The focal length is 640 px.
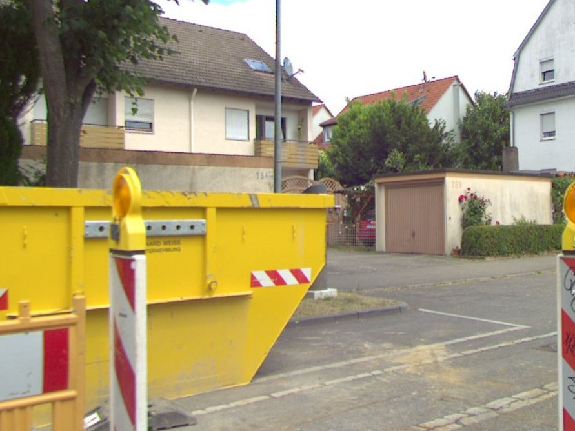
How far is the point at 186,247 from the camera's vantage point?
5.38 metres

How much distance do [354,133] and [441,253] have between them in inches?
519

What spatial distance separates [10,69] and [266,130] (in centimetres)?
1942

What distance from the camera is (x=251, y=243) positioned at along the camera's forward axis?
5753 millimetres

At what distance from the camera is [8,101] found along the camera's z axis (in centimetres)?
1036

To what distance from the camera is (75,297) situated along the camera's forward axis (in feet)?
15.8

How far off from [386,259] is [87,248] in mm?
13585

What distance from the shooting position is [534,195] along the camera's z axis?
2141 cm

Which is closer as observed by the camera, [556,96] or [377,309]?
[377,309]

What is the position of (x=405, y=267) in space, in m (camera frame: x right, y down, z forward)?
(2.88, 1.21, 15.39)

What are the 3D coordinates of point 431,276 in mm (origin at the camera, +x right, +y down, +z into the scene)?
(3212, 1308, 14053)

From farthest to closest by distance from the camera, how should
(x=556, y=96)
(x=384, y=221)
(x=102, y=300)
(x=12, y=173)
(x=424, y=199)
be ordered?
(x=556, y=96) → (x=384, y=221) → (x=424, y=199) → (x=12, y=173) → (x=102, y=300)

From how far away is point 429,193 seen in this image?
64.8ft

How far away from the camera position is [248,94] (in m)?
27.3

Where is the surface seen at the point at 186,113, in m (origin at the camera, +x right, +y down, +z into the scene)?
(-3.92, -3.85, 25.54)

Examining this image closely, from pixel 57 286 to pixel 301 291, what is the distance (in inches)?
254

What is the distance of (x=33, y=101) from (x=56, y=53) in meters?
16.7

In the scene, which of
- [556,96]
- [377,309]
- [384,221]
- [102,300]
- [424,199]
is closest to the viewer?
[102,300]

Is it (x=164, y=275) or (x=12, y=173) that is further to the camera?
(x=12, y=173)

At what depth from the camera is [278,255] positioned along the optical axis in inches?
544

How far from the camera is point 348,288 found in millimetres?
12120

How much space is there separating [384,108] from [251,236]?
96.4ft

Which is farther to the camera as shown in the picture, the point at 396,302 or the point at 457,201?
the point at 457,201
